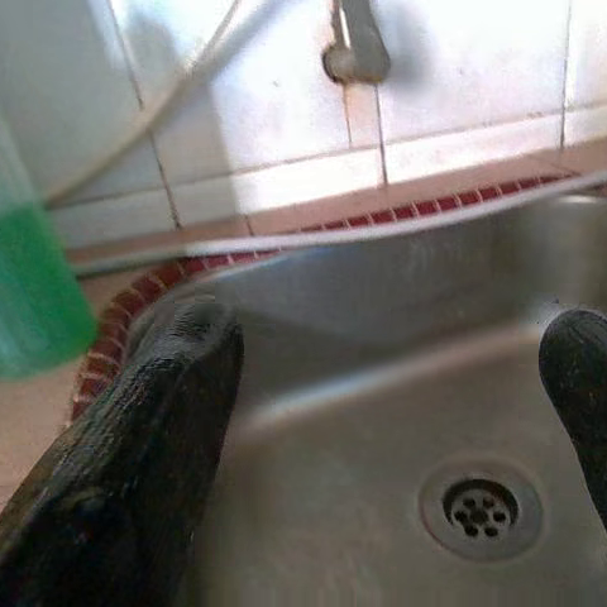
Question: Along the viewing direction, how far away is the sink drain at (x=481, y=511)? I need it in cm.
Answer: 34.1 centimetres

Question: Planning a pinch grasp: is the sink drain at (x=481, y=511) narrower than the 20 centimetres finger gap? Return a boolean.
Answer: true

